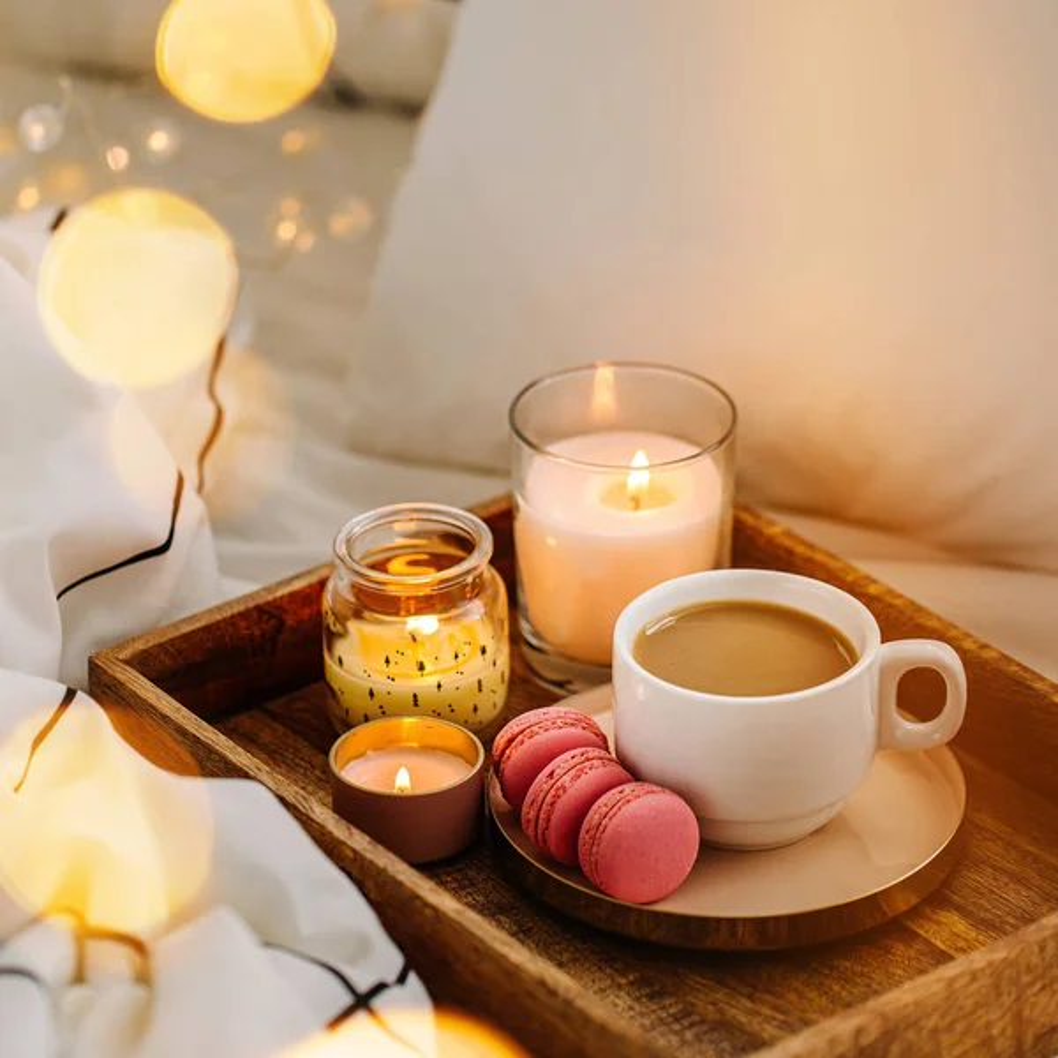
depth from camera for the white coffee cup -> Maybe 29.9 in.
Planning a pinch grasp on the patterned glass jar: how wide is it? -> The patterned glass jar: about 2.5 in.
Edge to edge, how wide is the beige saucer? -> I'd say 5.2 in.
